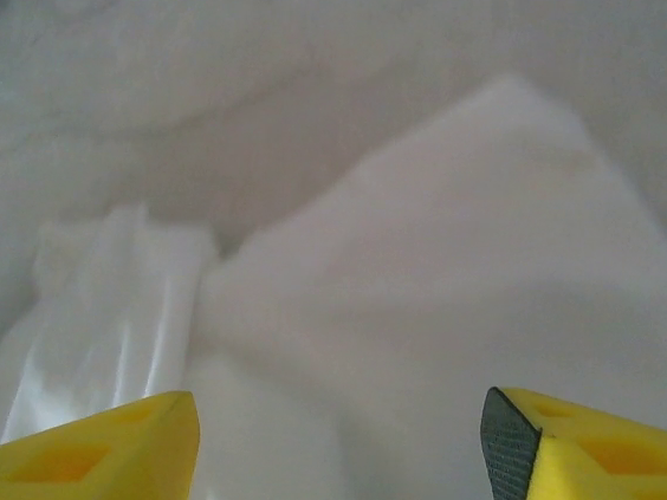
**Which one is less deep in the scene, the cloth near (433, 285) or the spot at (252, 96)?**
cloth near (433, 285)

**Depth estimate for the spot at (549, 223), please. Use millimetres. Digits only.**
225

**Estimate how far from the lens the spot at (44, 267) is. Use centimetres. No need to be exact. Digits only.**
32

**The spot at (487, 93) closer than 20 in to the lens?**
yes

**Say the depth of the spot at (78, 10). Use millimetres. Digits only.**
377

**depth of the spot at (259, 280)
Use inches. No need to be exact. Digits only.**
10

